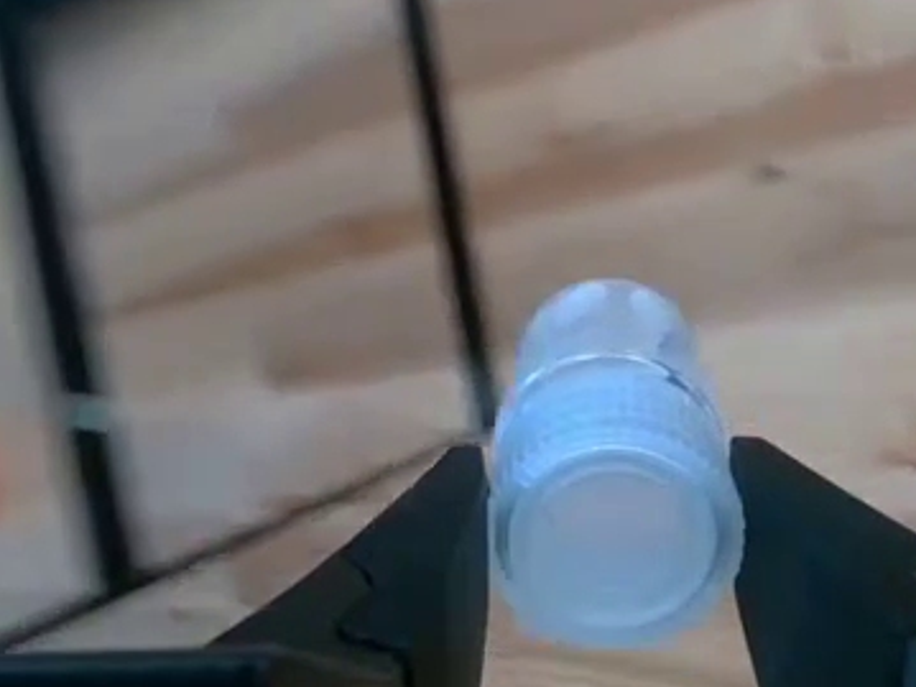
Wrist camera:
Prompt: teleop here, will the bottle fit between the pads at 0.52 in open? Answer yes or no.
Response: No

